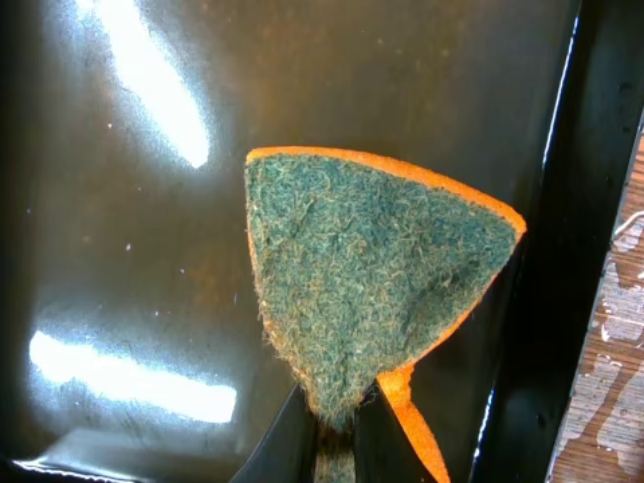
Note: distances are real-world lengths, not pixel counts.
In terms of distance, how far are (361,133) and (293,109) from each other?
0.022 metres

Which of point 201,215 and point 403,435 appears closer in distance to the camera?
point 403,435

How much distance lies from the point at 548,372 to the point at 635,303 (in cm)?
5.6

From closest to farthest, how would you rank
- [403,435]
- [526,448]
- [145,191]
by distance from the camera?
[403,435] < [526,448] < [145,191]

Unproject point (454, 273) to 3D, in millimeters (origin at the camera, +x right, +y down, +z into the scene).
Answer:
(25, 6, 81)

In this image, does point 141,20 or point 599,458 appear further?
point 599,458

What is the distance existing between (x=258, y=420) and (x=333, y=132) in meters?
0.102

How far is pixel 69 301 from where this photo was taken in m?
0.148

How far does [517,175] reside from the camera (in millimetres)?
133

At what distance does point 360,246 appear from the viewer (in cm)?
7.9

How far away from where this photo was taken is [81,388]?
15.4 cm

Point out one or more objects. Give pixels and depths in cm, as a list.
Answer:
- black tray (83, 201): 14.3 cm

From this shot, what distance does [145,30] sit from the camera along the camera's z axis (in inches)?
5.24

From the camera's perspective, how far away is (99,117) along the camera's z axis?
0.138 metres

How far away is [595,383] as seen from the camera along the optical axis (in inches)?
5.89

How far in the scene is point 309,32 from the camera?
13.1cm

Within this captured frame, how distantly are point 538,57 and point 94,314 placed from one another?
6.45 inches

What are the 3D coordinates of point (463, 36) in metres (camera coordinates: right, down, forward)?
(0.042, -0.061, 0.128)
